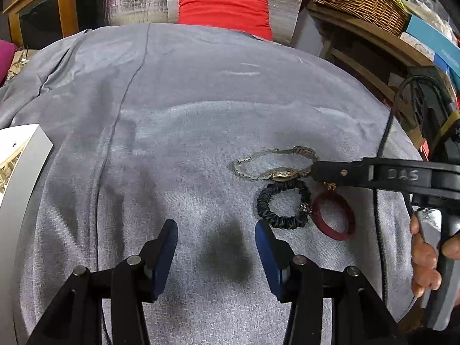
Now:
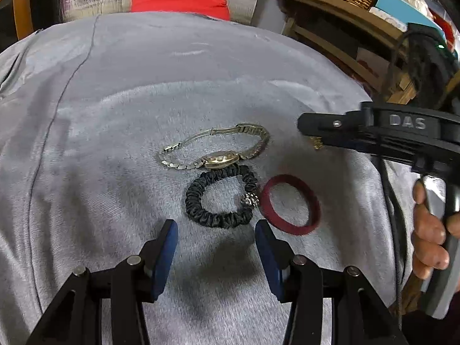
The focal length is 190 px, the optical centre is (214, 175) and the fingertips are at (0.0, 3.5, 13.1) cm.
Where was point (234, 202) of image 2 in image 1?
[292, 209]
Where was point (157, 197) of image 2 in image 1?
[232, 200]
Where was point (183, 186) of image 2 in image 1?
[253, 193]
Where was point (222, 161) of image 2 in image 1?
[285, 176]
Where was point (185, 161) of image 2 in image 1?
[253, 173]
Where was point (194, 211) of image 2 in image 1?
[266, 213]
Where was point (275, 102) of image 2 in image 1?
[321, 129]
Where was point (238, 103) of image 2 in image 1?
[292, 127]
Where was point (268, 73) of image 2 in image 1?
[314, 100]
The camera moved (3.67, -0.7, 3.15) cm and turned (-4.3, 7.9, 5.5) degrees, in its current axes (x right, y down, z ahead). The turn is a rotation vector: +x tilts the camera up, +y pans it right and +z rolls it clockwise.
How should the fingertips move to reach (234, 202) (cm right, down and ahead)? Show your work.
Match in image 1: (292, 209)
Lens distortion: too large to triangulate
Estimated depth ~ 14.2 cm
Right of the camera = (x - centre x) * depth / focal length = (234 - 214) * 14.2 / 190 = 1.5 cm
Down from the camera = (y - centre y) * depth / focal length = (202 - 175) * 14.2 / 190 = 2.0 cm
Offset = (right, down, depth) - fingertips = (1.5, 2.0, 14.2) - (0.0, 3.5, 13.1) = (1.5, -1.5, 1.1) cm
Between the fingers? maybe
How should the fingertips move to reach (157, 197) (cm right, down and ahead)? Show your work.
Match in image 1: (232, 200)
Lens distortion: small
Without the rotation = (232, 200) rotated by (4.3, -7.9, -5.5) degrees = (207, 185)
Shift in x = 207 - 157 = 50 px
Pixels from centre = 207 - 214 = -7 px
Depth = (focal length * move right - pixels from centre * move ahead) / shift = (190 * 3.67 - (-7) * 3.15) / 50 = (697.3 - (-22.05)) / 50 = 719.35 / 50 = 14.4 cm
Right of the camera ~ -4.5 cm
Down from the camera ~ 1.7 cm
Offset = (right, down, depth) - fingertips = (-4.5, 1.7, 14.4) - (0.0, 3.5, 13.1) = (-4.5, -1.8, 1.3) cm
Between the fingers? no
